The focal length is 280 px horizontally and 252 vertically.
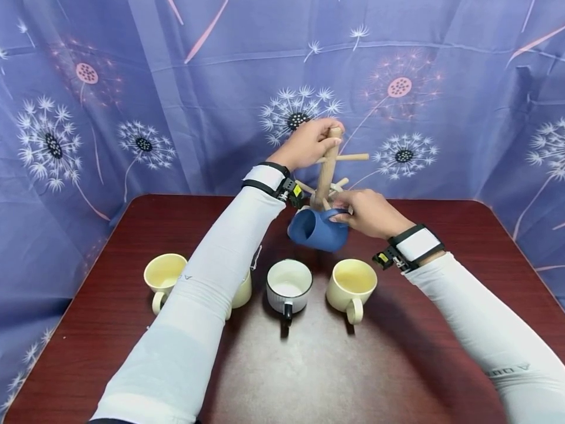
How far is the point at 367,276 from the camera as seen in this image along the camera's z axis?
21.17 inches

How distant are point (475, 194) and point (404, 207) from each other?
0.18m

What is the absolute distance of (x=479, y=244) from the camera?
2.215ft

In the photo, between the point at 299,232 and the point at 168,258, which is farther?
the point at 299,232

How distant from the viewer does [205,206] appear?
2.641ft

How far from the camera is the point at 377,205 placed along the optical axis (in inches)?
17.85

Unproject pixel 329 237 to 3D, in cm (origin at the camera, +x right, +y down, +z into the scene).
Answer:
(9.0, 5.5, 54.6)

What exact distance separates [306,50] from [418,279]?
0.45 metres

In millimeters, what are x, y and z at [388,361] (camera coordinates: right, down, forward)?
(187, 293, 503)

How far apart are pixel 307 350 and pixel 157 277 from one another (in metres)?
0.31

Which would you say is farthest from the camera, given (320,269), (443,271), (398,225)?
(320,269)

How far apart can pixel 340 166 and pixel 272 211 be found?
0.37 metres

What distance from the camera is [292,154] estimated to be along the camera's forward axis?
0.43 meters

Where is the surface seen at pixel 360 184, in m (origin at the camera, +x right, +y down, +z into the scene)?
(0.208, -0.082, 0.755)

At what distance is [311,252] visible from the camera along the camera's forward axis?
682mm

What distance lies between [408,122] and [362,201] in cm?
27.3

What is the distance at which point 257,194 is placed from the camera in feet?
1.32

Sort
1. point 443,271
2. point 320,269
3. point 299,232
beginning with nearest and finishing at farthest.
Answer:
point 443,271
point 299,232
point 320,269

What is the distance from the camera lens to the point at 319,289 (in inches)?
23.46

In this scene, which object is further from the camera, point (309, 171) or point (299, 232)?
point (309, 171)

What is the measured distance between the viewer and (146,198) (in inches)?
31.16

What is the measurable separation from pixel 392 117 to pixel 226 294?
520 millimetres

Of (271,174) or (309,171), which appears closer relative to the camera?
(271,174)
